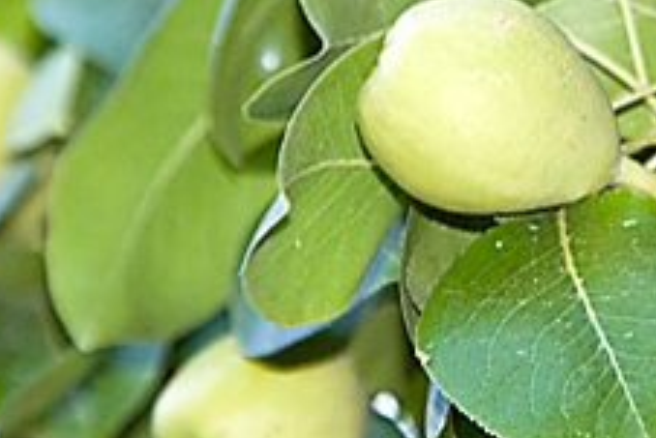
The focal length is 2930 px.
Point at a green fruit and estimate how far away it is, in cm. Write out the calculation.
Position in the image: (486, 108)
Edges: (378, 65), (619, 160)
Size in the image = √((619 - 378)² + (160 - 65)²) = 259 px
Actual size ≈ 4.3 cm
Distance = focal length · actual size / size in the image = 2930 · 4.3 / 259 = 48.6 cm
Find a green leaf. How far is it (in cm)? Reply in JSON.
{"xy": [158, 178], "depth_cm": 60.0}
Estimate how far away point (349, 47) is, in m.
0.500
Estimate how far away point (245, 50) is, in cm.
56.6
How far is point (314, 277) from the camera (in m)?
0.511
